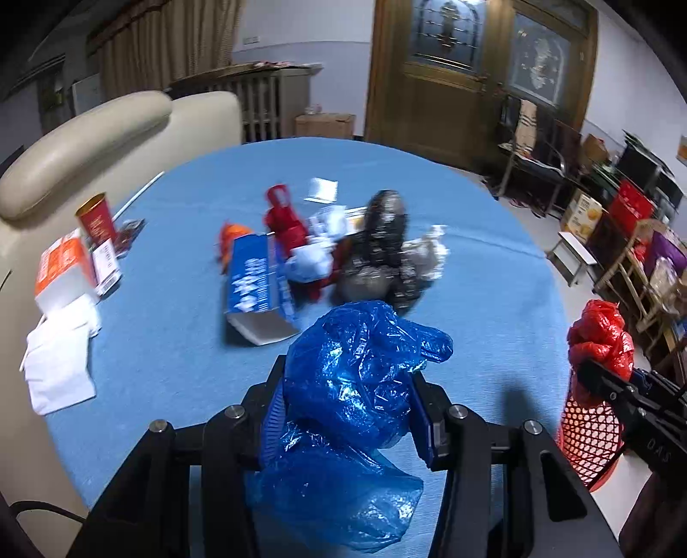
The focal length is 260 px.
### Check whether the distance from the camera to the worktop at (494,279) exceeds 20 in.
no

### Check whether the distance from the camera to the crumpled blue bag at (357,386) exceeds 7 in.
no

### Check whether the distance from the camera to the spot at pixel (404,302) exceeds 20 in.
no

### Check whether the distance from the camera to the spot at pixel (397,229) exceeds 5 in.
yes

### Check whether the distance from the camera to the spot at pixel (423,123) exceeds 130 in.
no

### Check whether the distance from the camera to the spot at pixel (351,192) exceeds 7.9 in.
yes

